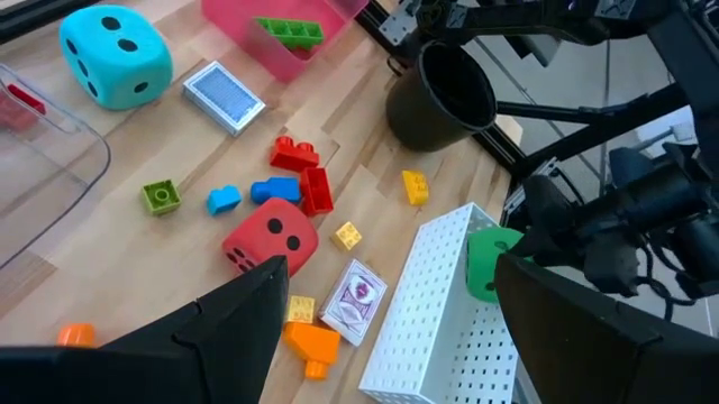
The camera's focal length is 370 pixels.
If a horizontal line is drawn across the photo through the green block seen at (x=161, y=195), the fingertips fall below it.
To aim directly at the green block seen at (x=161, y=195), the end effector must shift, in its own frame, down.
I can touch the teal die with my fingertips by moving 0.266m to the left, 0.077m up and 0.307m forward.
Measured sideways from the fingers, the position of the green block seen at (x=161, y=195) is 0.240m to the left.
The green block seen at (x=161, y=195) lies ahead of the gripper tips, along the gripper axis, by 0.293m.
